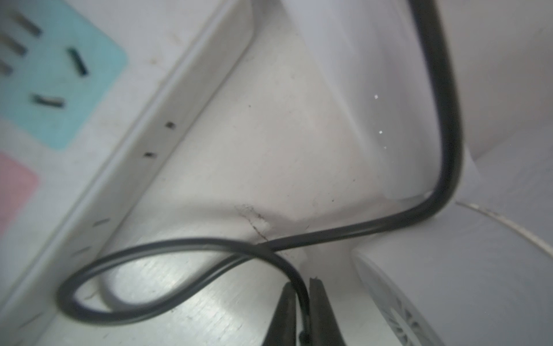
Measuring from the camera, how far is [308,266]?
107 millimetres

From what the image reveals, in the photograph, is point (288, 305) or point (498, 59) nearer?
point (288, 305)

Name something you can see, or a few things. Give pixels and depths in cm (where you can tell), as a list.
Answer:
- power strip (98, 167): 6.0 cm
- white blow dryer (448, 299)
- empty blue socket (59, 75): 5.6 cm

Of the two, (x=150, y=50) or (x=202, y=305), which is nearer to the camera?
(x=150, y=50)

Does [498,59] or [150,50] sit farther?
[498,59]

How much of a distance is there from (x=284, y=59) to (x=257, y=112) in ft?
0.091

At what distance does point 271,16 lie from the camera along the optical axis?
91 mm

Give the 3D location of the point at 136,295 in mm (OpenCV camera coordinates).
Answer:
(-72, 52, 93)

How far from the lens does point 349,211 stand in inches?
4.25

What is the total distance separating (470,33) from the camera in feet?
0.378

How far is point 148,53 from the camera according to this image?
60 millimetres

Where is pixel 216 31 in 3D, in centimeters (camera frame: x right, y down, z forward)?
(-2.3, -4.6, 6.5)

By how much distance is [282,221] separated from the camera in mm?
102

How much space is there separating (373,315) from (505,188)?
0.091m

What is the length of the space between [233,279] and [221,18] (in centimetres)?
10.5

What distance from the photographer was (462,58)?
0.115 meters

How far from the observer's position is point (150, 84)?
0.200 ft

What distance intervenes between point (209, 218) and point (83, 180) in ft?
0.154
